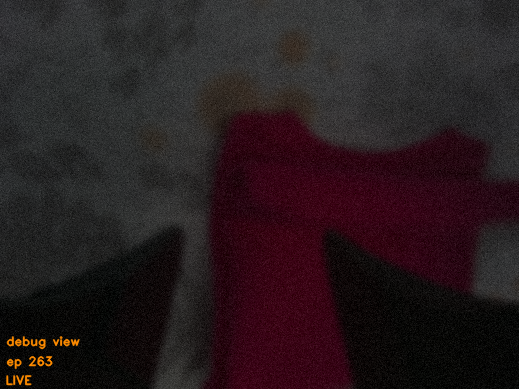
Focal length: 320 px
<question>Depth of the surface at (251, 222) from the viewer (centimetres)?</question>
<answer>Around 19.3 cm.</answer>
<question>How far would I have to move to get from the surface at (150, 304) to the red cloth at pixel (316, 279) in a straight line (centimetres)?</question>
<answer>Around 12.8 cm.</answer>
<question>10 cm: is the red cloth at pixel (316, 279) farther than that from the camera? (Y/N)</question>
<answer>Y.</answer>
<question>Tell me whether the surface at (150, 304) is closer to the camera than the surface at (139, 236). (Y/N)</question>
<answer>Y.</answer>
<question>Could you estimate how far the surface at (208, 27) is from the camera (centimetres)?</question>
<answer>Around 18.0 cm.</answer>
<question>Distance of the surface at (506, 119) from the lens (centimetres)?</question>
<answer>Around 27.7 cm.</answer>
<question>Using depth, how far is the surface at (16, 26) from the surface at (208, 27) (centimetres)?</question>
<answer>Around 9.5 cm.</answer>
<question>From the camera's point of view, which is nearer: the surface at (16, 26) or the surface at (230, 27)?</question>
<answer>The surface at (16, 26).</answer>
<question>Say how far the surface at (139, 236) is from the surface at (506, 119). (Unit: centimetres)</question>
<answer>Around 31.9 cm.</answer>
